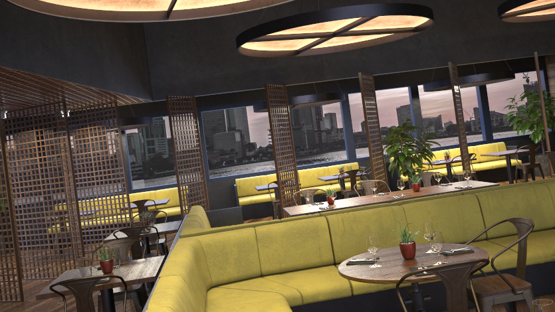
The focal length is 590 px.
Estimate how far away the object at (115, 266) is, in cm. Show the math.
Edge pixels: (100, 262), (128, 262)
True span ≈ 25.2 cm
Span in pixels = 128 - 100 = 28 px
Depth = focal length · true span / span in pixels = 590 · 25.2 / 28 = 531.0 cm
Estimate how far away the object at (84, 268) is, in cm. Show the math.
Edge pixels: (84, 257), (86, 277)
True span ≈ 16.3 cm
Span in pixels = √((86 - 84)² + (277 - 257)²) = 20 px
Depth = focal length · true span / span in pixels = 590 · 16.3 / 20 = 480.9 cm
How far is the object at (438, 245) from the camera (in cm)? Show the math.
Edge pixels: (435, 230), (438, 265)
True span ≈ 22.0 cm
Span in pixels = √((438 - 435)² + (265 - 230)²) = 35 px
Depth = focal length · true span / span in pixels = 590 · 22.0 / 35 = 370.9 cm
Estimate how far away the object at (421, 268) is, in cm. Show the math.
Edge pixels: (409, 268), (433, 274)
True span ≈ 15.2 cm
Span in pixels = √((433 - 409)² + (274 - 268)²) = 25 px
Depth = focal length · true span / span in pixels = 590 · 15.2 / 25 = 358.7 cm
